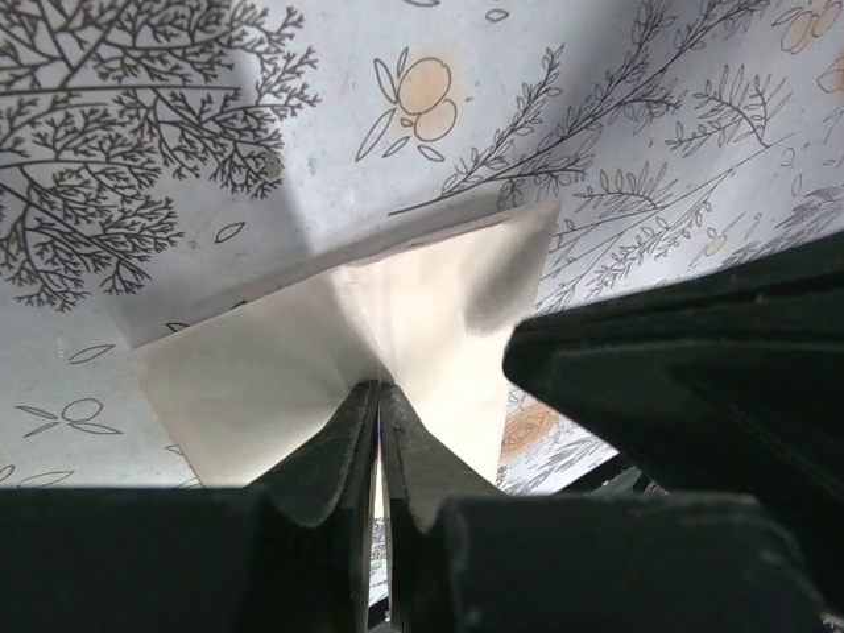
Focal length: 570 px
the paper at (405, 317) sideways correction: Right by 8 millimeters.
